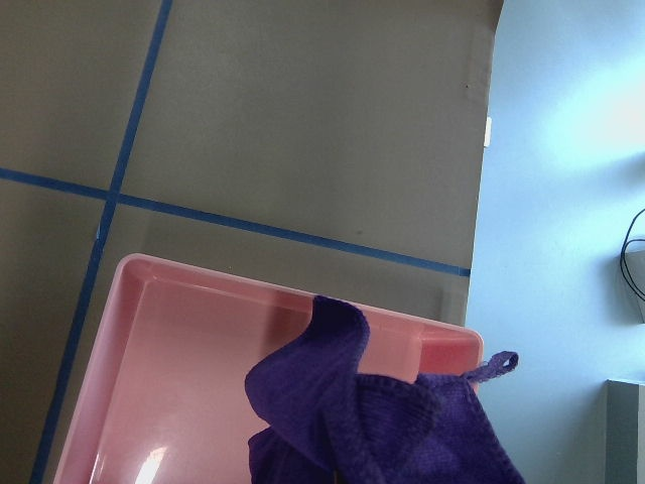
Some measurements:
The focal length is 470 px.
Operator: How far is the spot at (395, 27) from me, looking through this camera (cm)?
Robot: 57.9 cm.
Operator: How far into the scene is the spot at (447, 177), counting from the camera (cm)?
Robot: 56.4 cm.
Operator: Would you say the spot at (627, 227) is behind the spot at (69, 147), depth-wise, from the camera's view?
Robot: Yes.
Operator: Say whether the spot at (174, 150) is located less than 70 cm from the camera that shot this.
Robot: Yes.
Operator: Estimate how far the spot at (447, 177) lies from the spot at (69, 147) in the physical scene. Report lengths in cm.
Robot: 41.6 cm.
